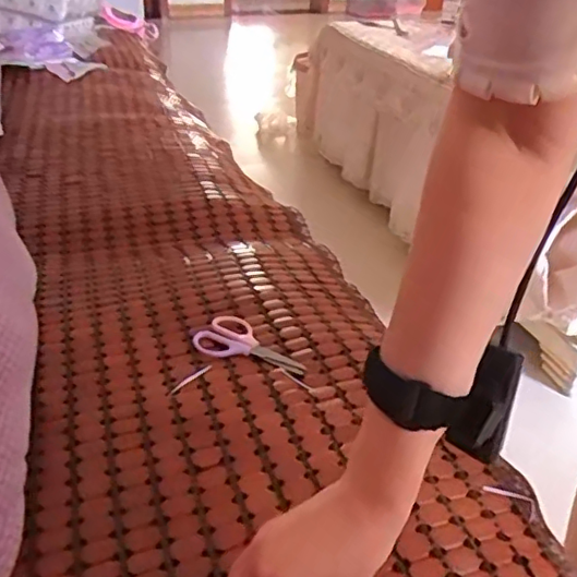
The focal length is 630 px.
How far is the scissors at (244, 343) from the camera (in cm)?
61.6
